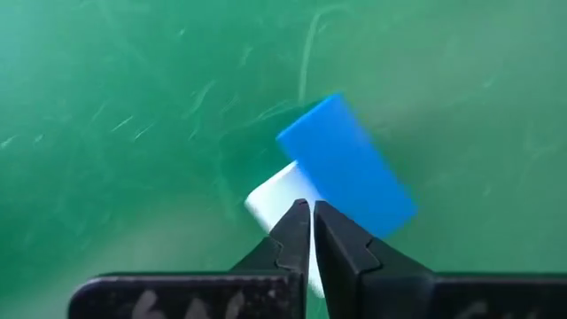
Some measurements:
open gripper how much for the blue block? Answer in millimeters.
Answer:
28 mm wide.
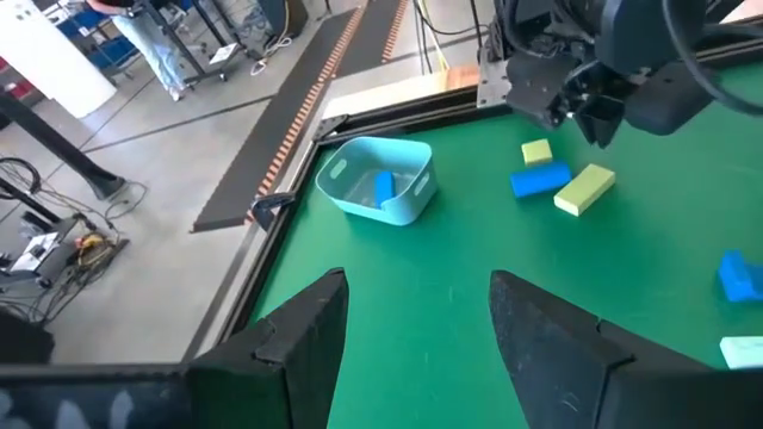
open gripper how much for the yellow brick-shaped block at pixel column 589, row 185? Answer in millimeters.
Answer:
32 mm wide.
